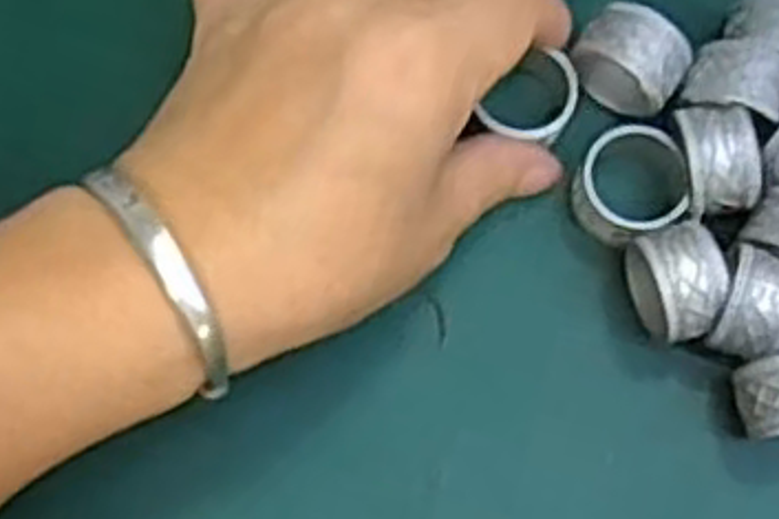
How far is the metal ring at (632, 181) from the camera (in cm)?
34.1
